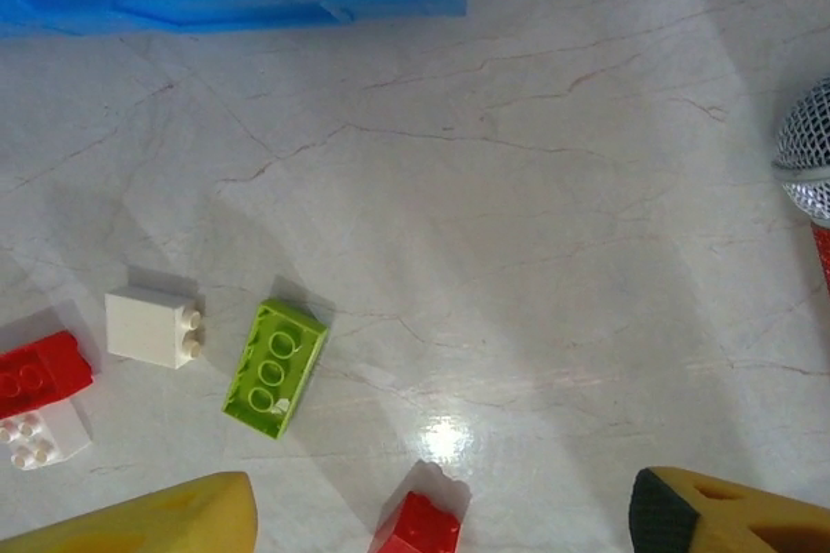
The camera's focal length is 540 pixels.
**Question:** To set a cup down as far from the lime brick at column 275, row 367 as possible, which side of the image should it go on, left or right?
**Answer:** right

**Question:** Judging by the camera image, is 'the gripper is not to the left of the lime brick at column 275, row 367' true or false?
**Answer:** true

